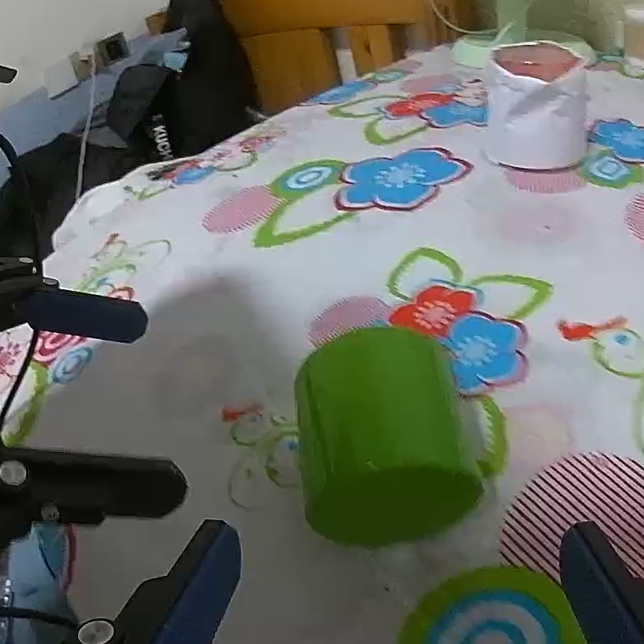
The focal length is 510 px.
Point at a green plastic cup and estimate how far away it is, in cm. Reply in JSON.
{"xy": [390, 471], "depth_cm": 12.1}
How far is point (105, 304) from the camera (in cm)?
18.9
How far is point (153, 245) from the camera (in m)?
0.309
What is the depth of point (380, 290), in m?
0.236
